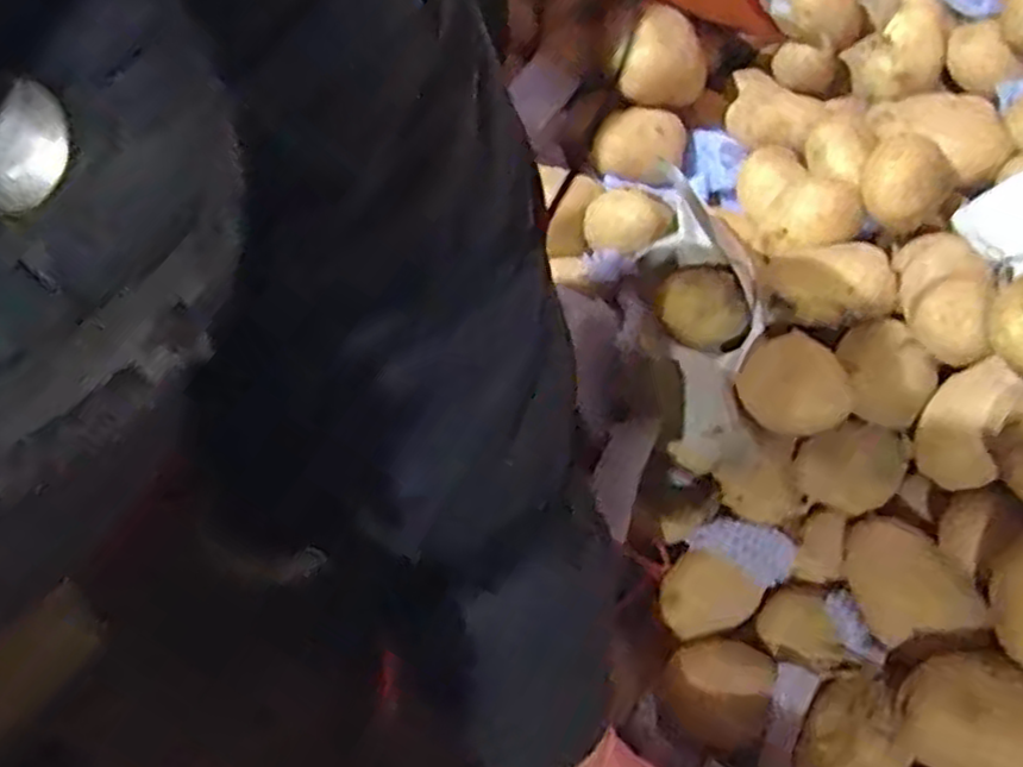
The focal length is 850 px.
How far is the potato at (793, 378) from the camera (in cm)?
57.5
